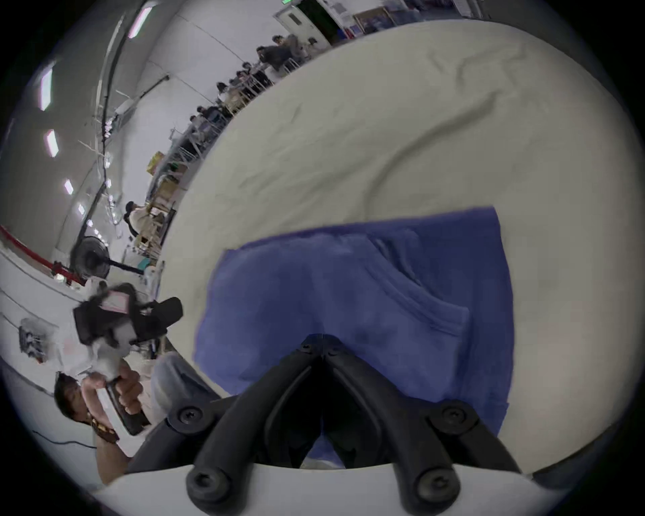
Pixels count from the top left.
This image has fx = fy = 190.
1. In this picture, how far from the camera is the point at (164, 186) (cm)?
603.0 cm
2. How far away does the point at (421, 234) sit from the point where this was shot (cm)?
12.7 cm
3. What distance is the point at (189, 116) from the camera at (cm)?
570.6 cm
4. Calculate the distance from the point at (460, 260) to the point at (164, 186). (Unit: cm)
962.6 cm
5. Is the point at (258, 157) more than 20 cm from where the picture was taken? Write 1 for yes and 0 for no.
1
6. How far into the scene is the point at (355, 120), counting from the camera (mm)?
217 mm
